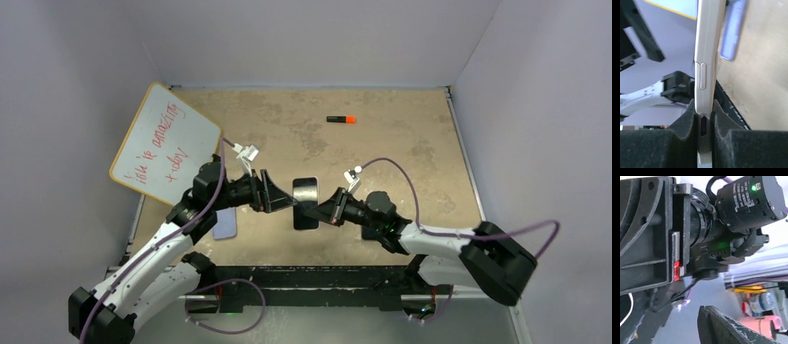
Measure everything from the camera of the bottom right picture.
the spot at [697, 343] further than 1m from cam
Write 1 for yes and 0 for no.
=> 0
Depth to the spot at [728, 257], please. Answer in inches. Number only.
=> 14.2
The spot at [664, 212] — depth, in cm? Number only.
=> 23.8
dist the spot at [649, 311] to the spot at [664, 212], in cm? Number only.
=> 30.1
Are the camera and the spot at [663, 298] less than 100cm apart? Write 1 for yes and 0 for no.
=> 1
